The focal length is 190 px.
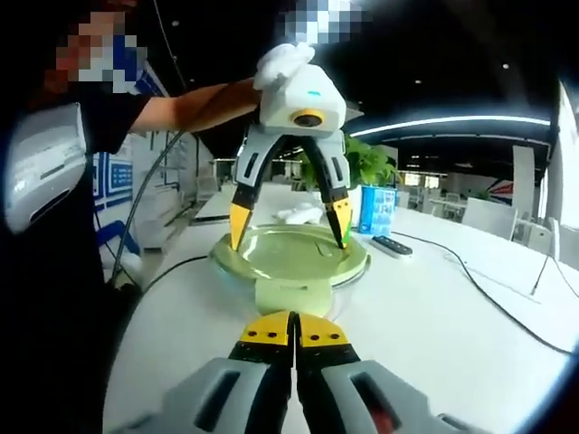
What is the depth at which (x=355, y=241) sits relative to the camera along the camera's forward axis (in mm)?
221

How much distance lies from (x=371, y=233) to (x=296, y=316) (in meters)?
0.454

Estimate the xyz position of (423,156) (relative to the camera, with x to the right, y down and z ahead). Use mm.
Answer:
(3671, -1926, 4534)

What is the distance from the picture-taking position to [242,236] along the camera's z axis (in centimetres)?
18.9

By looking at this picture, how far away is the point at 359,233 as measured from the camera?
526 mm

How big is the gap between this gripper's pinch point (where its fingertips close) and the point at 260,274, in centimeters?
4.7

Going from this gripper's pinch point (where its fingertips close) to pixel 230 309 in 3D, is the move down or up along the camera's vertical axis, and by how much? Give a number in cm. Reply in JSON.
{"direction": "down", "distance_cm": 4.5}

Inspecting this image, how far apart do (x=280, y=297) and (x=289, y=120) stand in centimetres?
13.8

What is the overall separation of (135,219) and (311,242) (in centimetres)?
241.4

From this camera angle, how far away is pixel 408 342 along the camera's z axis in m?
0.144

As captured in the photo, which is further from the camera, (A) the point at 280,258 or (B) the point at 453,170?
(B) the point at 453,170

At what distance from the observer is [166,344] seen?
4.71 inches

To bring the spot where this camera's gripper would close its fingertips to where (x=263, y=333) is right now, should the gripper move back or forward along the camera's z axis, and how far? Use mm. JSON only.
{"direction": "back", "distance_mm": 47}

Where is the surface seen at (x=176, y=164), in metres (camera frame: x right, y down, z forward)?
(-2.655, -1.268, 3.421)

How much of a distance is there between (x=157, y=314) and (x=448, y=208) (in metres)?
4.520

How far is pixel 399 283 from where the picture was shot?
262 millimetres

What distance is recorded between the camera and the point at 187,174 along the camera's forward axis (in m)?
4.175

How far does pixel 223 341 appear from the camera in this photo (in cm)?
14.6

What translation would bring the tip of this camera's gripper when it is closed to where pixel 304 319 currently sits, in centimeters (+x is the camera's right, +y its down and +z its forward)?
(-0.8, 0.0, -2.9)

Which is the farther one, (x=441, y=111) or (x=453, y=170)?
(x=453, y=170)

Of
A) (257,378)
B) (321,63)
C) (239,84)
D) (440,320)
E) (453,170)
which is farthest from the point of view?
(453,170)

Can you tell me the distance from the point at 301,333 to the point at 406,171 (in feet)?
20.038

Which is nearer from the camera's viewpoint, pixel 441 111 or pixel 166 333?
pixel 166 333

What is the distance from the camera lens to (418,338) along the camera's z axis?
0.477 ft

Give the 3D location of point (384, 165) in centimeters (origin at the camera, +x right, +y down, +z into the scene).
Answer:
(28.4, -19.2, 57.7)

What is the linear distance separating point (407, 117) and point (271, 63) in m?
4.402

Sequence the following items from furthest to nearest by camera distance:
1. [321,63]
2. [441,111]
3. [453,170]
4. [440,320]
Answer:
[453,170]
[441,111]
[321,63]
[440,320]
